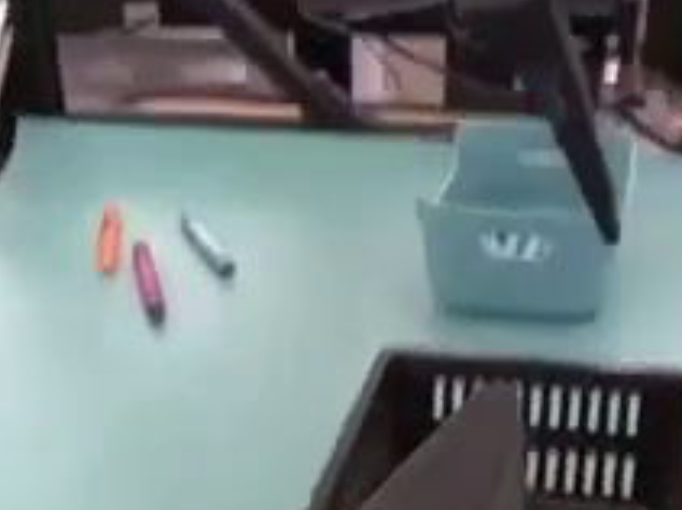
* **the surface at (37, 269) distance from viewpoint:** 58 cm
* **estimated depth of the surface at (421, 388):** 36 cm
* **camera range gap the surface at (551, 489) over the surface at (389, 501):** 28 cm
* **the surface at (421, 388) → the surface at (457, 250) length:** 15 cm
